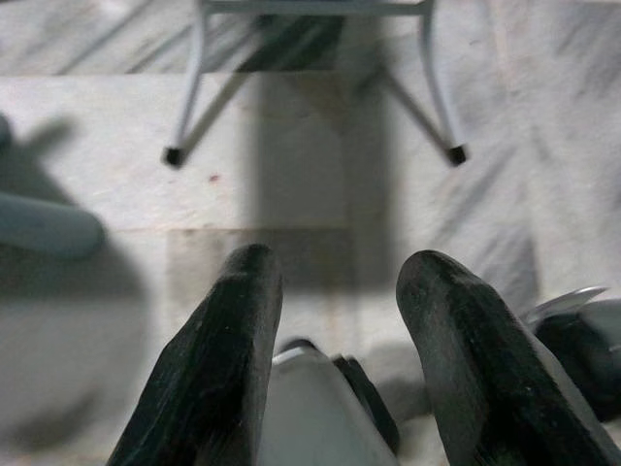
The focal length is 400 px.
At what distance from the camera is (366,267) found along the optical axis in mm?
670

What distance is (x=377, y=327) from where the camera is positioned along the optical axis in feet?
2.15

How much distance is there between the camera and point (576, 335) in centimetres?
28.4

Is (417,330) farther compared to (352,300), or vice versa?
(352,300)

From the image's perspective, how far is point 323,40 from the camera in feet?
2.51

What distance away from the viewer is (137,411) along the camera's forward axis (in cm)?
5.7

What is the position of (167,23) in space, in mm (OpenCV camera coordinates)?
(-271, -387, 717)

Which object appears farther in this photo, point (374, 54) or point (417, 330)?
point (374, 54)

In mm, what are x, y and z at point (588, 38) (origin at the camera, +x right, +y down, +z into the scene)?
(543, -389, 776)

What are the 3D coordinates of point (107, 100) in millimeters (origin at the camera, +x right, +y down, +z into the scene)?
(-369, -238, 693)

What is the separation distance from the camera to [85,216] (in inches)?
24.78

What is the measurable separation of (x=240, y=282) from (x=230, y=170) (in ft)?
2.08

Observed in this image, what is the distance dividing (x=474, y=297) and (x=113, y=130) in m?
0.75

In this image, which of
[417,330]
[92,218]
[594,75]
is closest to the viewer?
[417,330]

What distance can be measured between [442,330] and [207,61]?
0.75m

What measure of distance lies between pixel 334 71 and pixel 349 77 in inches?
1.29

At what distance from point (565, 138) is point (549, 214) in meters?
0.15

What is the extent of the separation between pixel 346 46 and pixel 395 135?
21.2 centimetres

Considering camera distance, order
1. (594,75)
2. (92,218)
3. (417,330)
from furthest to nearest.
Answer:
1. (594,75)
2. (92,218)
3. (417,330)

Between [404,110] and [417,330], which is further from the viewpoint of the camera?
[404,110]

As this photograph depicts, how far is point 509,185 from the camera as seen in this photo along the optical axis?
27.66 inches

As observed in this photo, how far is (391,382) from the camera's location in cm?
64.2

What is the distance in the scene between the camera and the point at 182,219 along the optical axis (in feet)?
2.20
